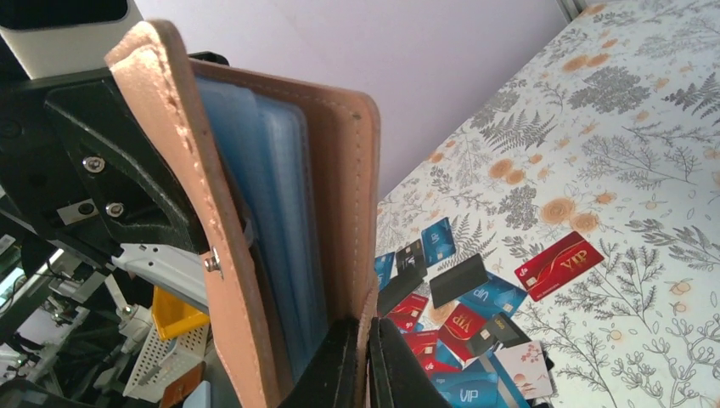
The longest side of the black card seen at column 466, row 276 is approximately 8 cm.
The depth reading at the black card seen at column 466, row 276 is 49 cm.
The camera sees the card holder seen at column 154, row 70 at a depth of 6 cm.
